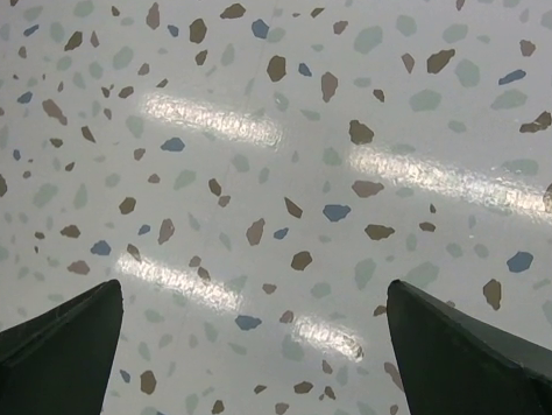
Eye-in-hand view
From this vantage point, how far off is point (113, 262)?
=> 0.360 m.
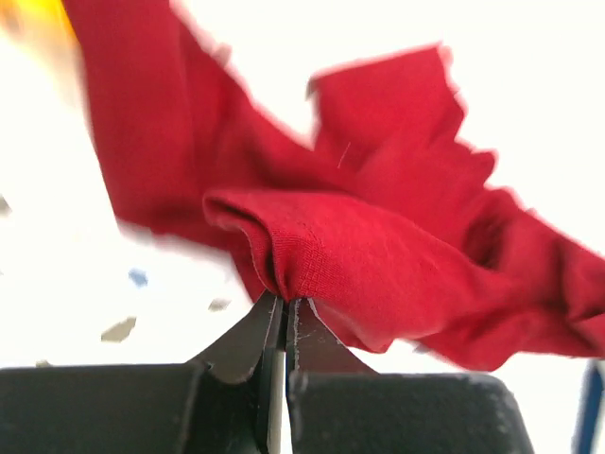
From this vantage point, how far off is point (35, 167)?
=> 0.235 m.
